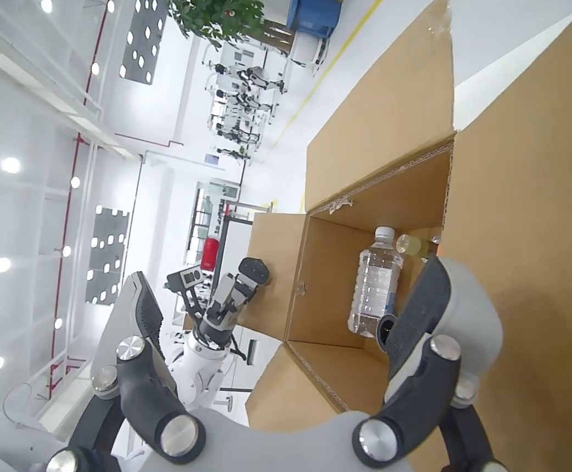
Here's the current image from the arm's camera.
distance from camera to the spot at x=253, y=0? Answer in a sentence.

In this image, the depth of the spot at x=253, y=0 is roughly 2.796 metres.

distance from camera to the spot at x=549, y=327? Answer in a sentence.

In this image, the depth of the spot at x=549, y=327 is roughly 0.122 metres.

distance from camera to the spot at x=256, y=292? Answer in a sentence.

In this image, the depth of the spot at x=256, y=292 is roughly 0.483 metres.

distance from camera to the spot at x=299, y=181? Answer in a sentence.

In this image, the depth of the spot at x=299, y=181 is roughly 3.002 metres.

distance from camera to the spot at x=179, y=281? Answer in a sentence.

In this image, the depth of the spot at x=179, y=281 is roughly 0.446 metres.

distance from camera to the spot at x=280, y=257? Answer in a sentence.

In this image, the depth of the spot at x=280, y=257 is roughly 0.495 metres.

